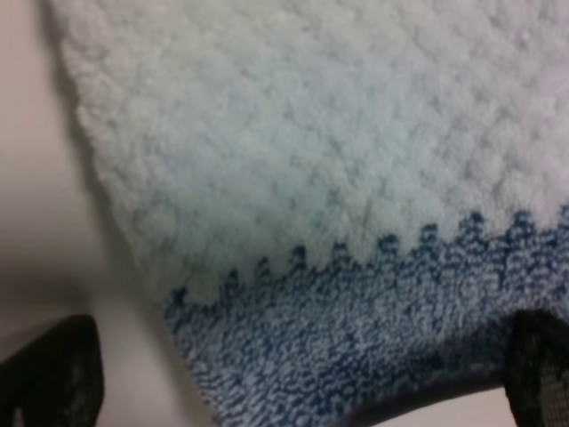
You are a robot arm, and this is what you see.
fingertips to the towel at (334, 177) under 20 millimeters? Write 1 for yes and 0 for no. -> 0
